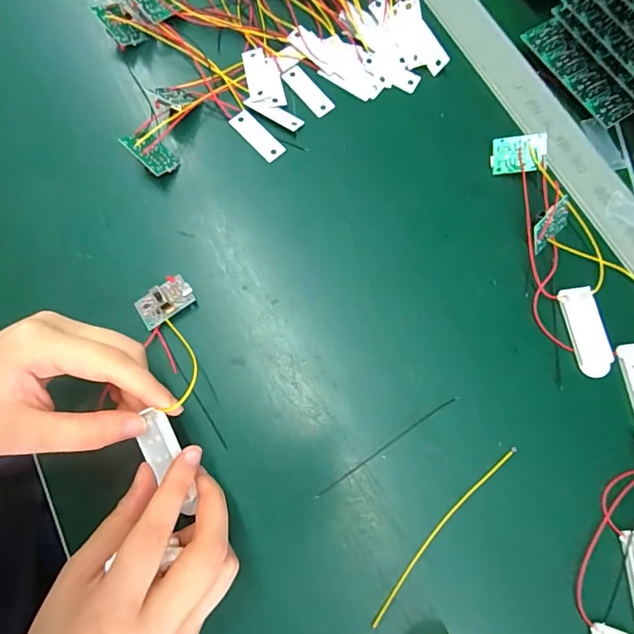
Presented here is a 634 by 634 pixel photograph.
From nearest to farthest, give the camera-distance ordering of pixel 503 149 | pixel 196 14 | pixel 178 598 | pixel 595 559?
pixel 178 598, pixel 595 559, pixel 503 149, pixel 196 14

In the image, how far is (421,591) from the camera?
253 millimetres

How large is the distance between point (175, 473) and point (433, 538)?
153mm

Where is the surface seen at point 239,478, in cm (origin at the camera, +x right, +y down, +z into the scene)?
(-4.7, 9.7, 26.8)

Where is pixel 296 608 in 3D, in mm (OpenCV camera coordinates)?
(-11, 165, 253)

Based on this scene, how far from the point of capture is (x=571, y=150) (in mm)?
332

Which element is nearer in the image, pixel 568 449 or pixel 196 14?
pixel 568 449

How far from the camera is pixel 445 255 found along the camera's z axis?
31.0 cm

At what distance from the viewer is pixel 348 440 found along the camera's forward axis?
276 mm

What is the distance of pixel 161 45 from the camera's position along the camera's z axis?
36.0 cm

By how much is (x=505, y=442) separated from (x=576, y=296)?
109 millimetres

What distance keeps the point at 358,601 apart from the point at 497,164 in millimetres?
300

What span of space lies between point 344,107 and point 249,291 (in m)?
0.164

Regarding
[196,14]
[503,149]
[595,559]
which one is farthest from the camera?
[196,14]

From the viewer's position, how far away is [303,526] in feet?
0.863

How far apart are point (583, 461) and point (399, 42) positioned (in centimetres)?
32.4

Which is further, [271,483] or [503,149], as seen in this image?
[503,149]

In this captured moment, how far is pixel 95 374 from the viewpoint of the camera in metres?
0.210

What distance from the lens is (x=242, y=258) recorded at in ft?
1.012

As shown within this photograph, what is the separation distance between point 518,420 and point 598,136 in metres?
0.239

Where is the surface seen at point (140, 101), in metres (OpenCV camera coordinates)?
(-0.139, -0.170, 0.352)

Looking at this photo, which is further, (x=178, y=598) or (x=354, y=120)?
(x=354, y=120)

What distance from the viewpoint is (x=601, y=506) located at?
26.2 cm
